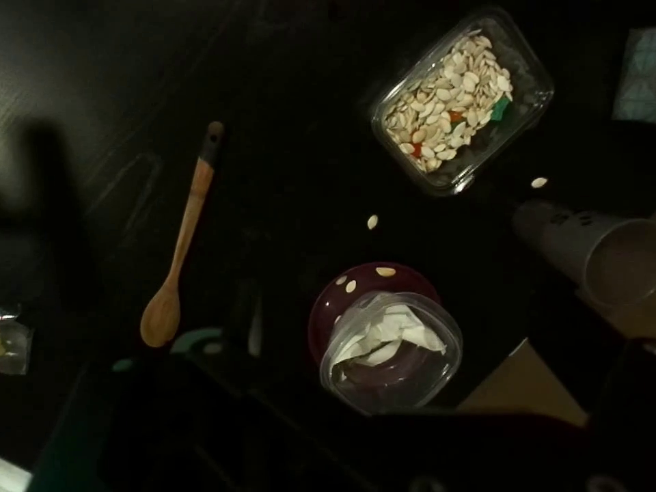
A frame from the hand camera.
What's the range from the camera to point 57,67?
Depth: 20.8 in.
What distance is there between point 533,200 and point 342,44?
My estimate is 12.8 in.
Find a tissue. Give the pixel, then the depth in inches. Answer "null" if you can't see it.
398,326, 25.4 in
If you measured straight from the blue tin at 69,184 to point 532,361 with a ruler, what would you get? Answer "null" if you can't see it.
null
